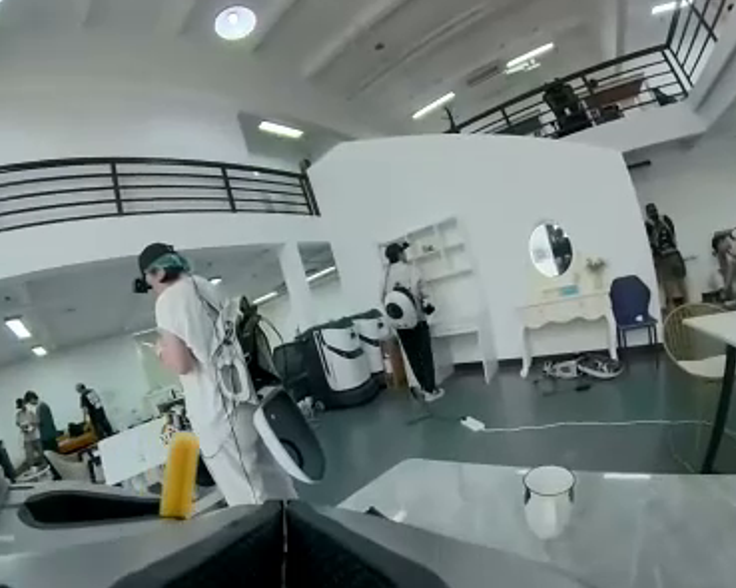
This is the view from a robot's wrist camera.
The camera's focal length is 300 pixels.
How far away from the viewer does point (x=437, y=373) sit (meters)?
3.70 m
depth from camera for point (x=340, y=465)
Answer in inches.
83 in
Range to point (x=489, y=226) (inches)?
140 in
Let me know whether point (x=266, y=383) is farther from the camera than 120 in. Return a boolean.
false
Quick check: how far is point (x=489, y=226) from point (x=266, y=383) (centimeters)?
318 cm
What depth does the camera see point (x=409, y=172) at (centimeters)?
394 cm
